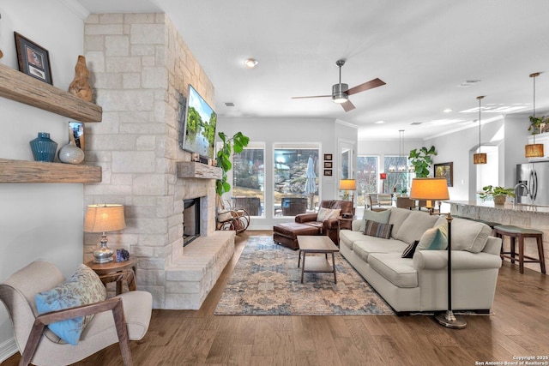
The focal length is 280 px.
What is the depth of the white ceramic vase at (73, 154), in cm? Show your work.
Edge pixels: (58, 154), (84, 154)
Physical size ≈ 24.0 cm
Apparent size = 84 - 58 = 26 px
Depth = focal length × physical size / apparent size = 280 × 24.0 / 26 = 258.5 cm
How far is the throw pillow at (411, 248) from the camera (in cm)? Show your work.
Edge pixels: (415, 240), (407, 258)
Physical size ≈ 21.8 cm
Apparent size = √((415 - 407)² + (258 - 240)²) = 20 px
Depth = focal length × physical size / apparent size = 280 × 21.8 / 20 = 305.2 cm
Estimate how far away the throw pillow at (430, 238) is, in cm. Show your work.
Edge pixels: (417, 244), (447, 244)
Physical size ≈ 30.6 cm
Apparent size = 447 - 417 = 30 px
Depth = focal length × physical size / apparent size = 280 × 30.6 / 30 = 285.6 cm
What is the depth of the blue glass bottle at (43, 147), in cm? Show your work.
Edge pixels: (43, 132), (44, 162)
Physical size ≈ 24.1 cm
Apparent size = √((44 - 43)² + (162 - 132)²) = 30 px
Depth = focal length × physical size / apparent size = 280 × 24.1 / 30 = 224.9 cm
